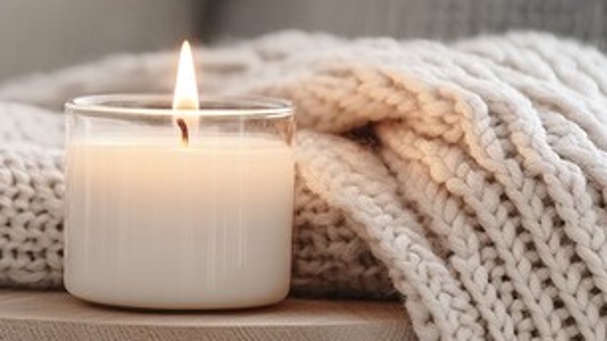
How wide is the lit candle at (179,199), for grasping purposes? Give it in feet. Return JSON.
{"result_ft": 0.3}
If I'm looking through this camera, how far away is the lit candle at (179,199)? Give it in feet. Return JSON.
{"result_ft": 4.2}
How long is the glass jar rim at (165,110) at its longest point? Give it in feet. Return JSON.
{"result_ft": 0.3}
